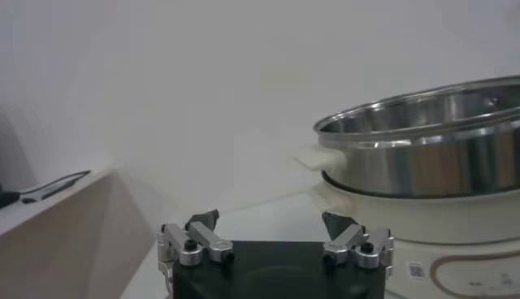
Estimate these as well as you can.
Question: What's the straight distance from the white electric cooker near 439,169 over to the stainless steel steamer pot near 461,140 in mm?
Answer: 34

